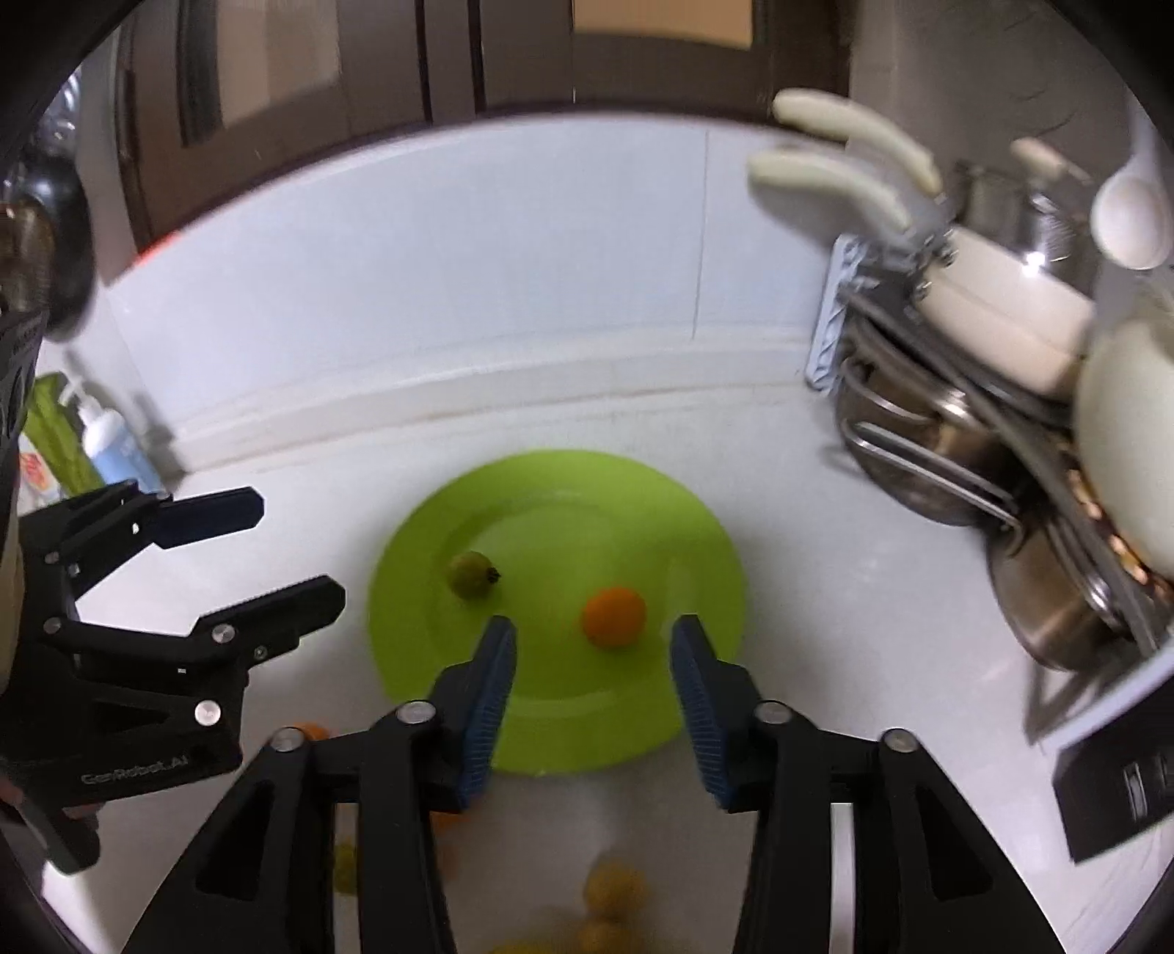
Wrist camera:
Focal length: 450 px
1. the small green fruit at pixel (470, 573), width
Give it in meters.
The small green fruit at pixel (470, 573) is approximately 0.028 meters in width.
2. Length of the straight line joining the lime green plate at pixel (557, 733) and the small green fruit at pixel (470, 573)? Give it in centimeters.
The segment joining the lime green plate at pixel (557, 733) and the small green fruit at pixel (470, 573) has a length of 10.1 centimeters.
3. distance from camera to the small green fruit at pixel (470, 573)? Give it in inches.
From the lens, the small green fruit at pixel (470, 573) is about 9.8 inches away.
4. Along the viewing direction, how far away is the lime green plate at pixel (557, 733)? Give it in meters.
Seen from the camera, the lime green plate at pixel (557, 733) lies at a depth of 0.198 meters.
